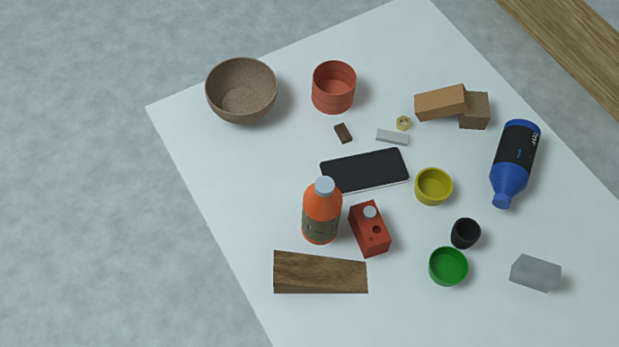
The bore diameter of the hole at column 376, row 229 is 15 mm.
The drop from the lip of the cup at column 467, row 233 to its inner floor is 39 mm.
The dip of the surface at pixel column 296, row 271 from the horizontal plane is 20°.
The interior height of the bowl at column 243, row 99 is 61 mm.
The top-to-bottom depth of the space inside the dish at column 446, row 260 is 23 mm.
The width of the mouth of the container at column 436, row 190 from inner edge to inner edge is 58 mm.
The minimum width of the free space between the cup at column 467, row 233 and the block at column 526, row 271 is 67 mm.
